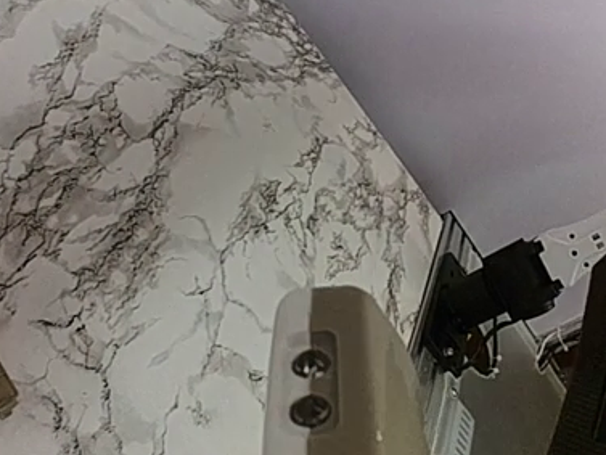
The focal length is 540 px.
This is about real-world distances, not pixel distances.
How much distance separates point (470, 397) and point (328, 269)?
0.245 metres

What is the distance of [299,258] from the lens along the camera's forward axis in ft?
1.567

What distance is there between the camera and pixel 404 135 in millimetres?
789

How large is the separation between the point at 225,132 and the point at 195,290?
0.169 meters

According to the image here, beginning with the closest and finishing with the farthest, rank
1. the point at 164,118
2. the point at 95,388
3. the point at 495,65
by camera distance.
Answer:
the point at 95,388, the point at 164,118, the point at 495,65

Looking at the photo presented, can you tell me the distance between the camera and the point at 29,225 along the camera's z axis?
29.0 centimetres

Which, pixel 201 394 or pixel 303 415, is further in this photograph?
pixel 201 394

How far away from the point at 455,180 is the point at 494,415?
0.353 metres

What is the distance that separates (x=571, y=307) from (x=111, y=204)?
76.1 centimetres

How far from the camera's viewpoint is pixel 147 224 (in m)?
0.362

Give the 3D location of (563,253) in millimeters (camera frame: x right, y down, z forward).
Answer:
(274, 29, 527)

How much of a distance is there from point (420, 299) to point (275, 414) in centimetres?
56.2

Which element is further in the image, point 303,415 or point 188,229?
point 188,229

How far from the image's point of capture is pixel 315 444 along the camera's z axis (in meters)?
0.062

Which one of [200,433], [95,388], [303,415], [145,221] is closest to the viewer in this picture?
[303,415]

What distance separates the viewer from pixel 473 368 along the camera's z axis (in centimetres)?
62.0

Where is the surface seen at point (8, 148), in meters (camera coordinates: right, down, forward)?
(-0.181, -0.046, 0.298)

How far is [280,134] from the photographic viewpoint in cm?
55.2

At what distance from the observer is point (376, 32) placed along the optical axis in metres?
0.738

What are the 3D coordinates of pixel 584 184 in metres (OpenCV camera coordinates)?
(0.412, -0.061, 0.721)

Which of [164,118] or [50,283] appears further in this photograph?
[164,118]

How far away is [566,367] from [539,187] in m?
0.358

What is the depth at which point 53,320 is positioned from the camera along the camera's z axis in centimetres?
27.6
